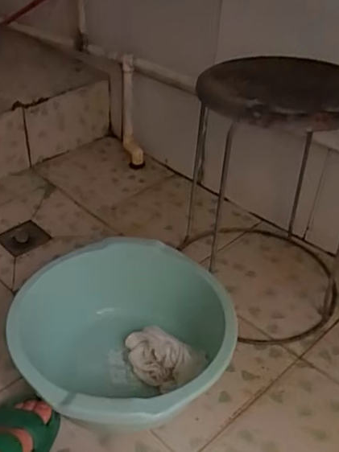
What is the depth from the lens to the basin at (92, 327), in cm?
85.4
